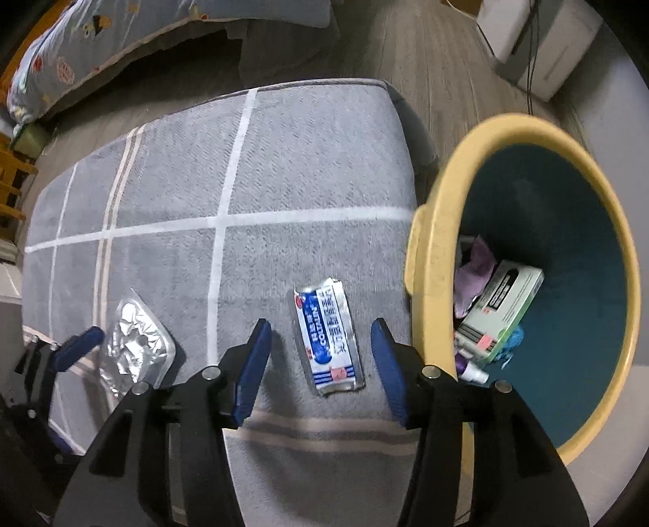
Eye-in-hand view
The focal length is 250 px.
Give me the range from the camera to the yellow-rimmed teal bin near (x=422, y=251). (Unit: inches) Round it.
4 in
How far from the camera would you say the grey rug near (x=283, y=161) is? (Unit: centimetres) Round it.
15 cm
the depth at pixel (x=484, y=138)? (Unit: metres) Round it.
0.10 m
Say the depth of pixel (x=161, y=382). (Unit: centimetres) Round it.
13 cm
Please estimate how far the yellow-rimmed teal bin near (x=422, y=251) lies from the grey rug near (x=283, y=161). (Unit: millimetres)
100 mm
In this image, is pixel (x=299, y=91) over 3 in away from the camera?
Yes
